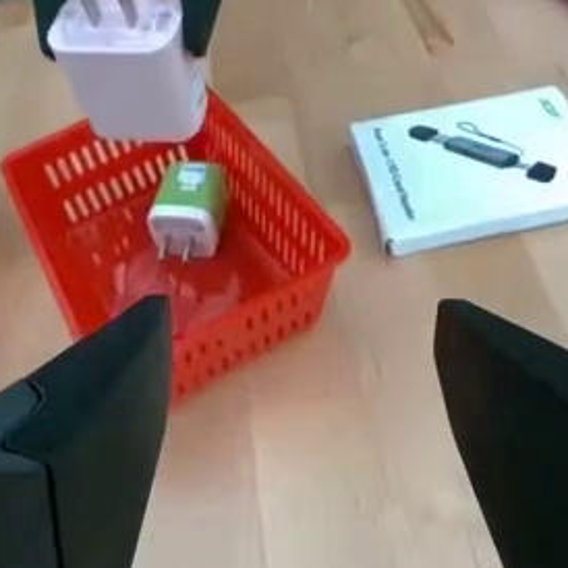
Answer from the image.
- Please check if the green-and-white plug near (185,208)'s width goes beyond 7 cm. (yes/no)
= no
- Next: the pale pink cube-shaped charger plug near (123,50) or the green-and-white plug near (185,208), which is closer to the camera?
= pale pink cube-shaped charger plug
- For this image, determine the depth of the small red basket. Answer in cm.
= 34.6
